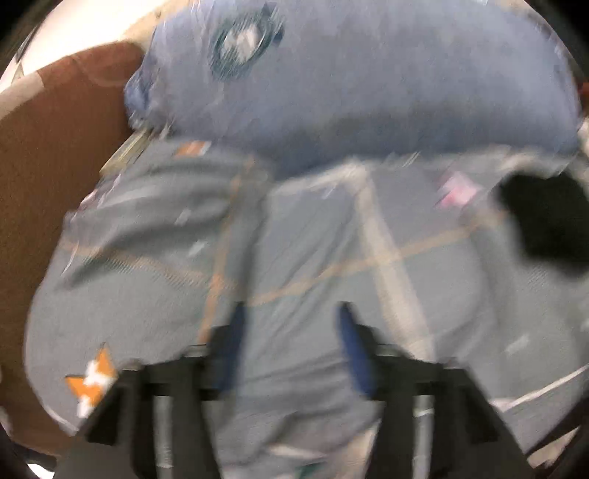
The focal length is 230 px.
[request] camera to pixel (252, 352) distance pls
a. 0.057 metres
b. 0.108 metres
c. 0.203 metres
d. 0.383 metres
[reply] c
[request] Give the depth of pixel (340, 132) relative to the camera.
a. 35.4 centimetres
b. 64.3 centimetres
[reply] a
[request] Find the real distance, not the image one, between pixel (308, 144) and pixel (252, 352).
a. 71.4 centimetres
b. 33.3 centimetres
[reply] b
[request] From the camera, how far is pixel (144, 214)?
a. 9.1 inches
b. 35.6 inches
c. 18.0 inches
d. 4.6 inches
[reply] a
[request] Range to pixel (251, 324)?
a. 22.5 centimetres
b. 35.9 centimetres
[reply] a
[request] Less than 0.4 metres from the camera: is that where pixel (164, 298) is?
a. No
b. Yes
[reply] b
